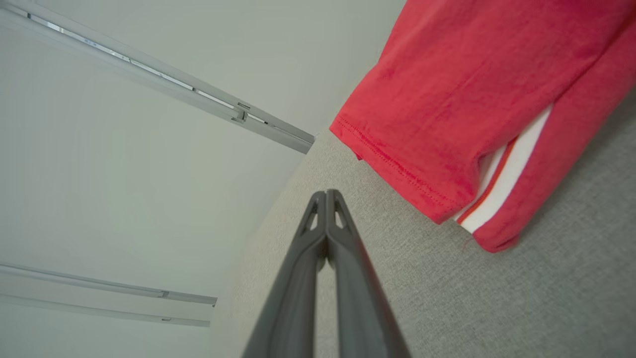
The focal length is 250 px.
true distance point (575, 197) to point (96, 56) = 0.80 m
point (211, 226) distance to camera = 0.85 m
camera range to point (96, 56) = 0.53 m
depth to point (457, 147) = 0.14 m
